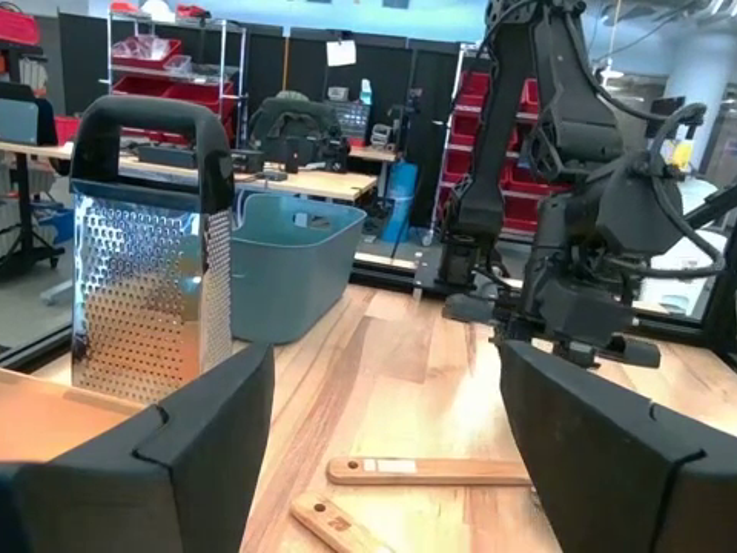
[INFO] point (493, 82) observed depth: 25.1 inches.
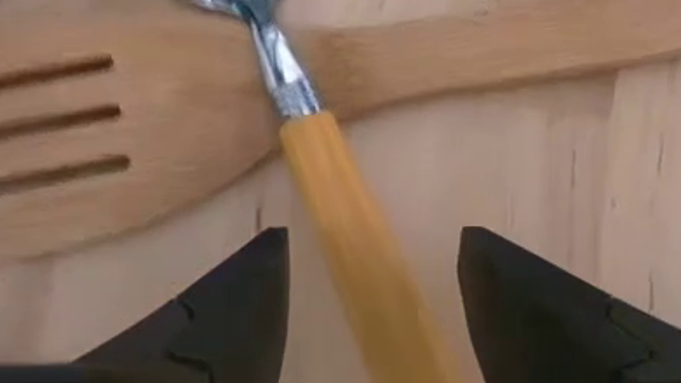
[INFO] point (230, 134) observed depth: 5.5 inches.
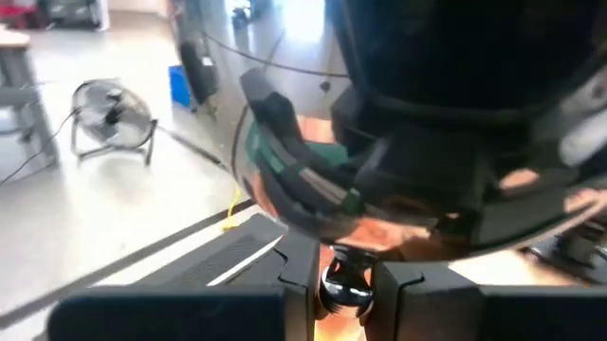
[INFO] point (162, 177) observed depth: 90.3 inches.
